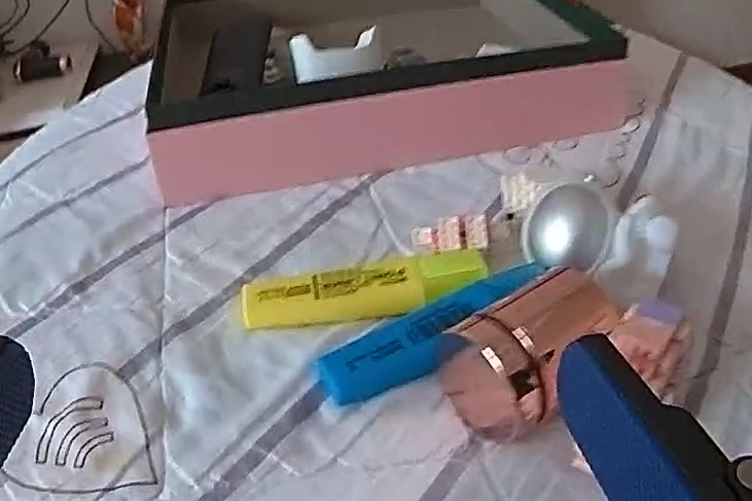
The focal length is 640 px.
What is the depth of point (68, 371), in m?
0.240
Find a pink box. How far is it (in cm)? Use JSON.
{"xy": [250, 136], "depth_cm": 32.6}
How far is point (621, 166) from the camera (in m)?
0.317
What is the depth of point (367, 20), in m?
0.536
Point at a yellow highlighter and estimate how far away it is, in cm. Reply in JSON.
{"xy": [382, 289], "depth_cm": 25.0}
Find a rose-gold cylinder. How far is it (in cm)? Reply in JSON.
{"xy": [501, 378], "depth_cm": 17.5}
